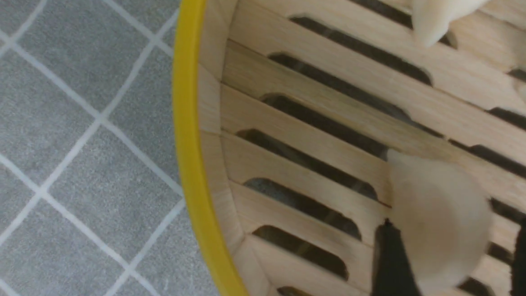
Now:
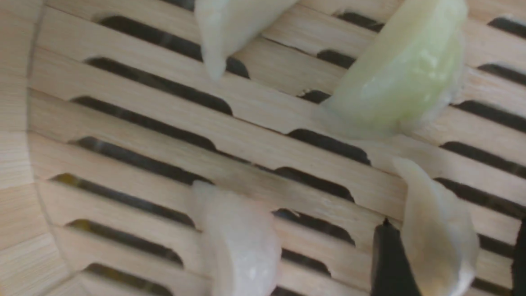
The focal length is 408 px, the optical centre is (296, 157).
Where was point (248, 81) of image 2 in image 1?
[455, 52]
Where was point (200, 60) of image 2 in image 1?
[410, 26]
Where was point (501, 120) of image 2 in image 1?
out of view
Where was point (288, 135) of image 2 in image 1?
[489, 111]
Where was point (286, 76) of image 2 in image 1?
[495, 50]
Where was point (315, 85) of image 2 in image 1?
[525, 62]
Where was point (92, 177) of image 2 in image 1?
[278, 136]
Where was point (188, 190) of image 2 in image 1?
[378, 159]
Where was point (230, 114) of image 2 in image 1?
[430, 84]
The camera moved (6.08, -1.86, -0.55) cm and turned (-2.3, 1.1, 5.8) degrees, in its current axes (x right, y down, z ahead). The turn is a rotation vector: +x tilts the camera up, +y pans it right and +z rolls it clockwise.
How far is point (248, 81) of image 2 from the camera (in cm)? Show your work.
In image 1: (455, 52)
Lens distortion: small
Without the rotation = (455, 52) rotated by (2.3, -1.1, -5.8) degrees = (436, 20)
Disparity in x = 436 − 248 = 188 px
Pixels from centre = 436 − 296 = 140 px
Depth = (focal length × move right − pixels from centre × move ahead) ÷ disparity = (408 × 6.08 − 140 × (-0.55)) ÷ 188 = (2480.64 − (-77)) ÷ 188 = 2557.64 ÷ 188 = 13.6 cm
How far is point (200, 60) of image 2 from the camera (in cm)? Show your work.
In image 1: (410, 26)
Lens distortion: small
Without the rotation = (410, 26) rotated by (2.3, -1.1, -5.8) degrees = (388, -2)
Disparity in x = 388 − 200 = 188 px
Pixels from centre = 388 − 296 = 92 px
Depth = (focal length × move right − pixels from centre × move ahead) ÷ disparity = (408 × 6.08 − 92 × (-0.55)) ÷ 188 = (2480.64 − (-50.6)) ÷ 188 = 2531.24 ÷ 188 = 13.5 cm
